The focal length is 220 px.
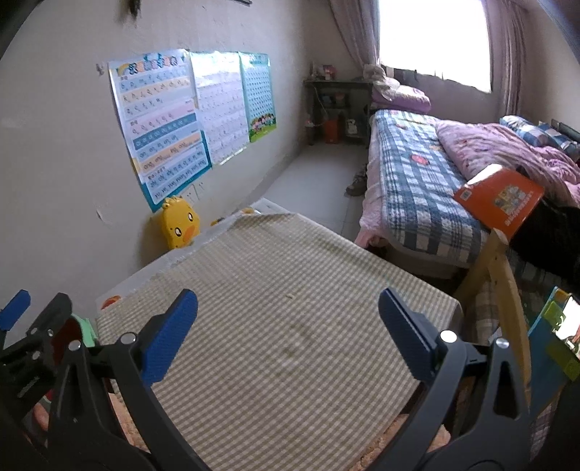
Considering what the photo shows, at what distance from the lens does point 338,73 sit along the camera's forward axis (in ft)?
6.630

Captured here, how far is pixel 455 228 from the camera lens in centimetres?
38.9

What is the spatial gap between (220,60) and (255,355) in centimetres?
117.7

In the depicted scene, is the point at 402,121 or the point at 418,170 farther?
the point at 402,121

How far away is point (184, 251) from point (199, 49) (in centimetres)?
88.4

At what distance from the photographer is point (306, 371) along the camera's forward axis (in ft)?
0.844

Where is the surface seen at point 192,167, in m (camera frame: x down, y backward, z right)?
(-0.257, -0.881, -0.416)

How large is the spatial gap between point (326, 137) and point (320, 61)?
929 millimetres

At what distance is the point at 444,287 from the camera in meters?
0.448

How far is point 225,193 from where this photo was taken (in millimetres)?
1142

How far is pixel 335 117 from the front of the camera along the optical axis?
2.175 metres

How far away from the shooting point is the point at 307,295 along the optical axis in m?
0.360

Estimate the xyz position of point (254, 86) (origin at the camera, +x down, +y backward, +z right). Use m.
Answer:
(-0.866, -1.163, -0.210)

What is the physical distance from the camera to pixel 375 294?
0.343m

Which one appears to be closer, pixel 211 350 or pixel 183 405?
pixel 183 405

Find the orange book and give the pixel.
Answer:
[498,201]

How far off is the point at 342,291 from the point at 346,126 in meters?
2.225

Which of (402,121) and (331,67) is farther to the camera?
(331,67)
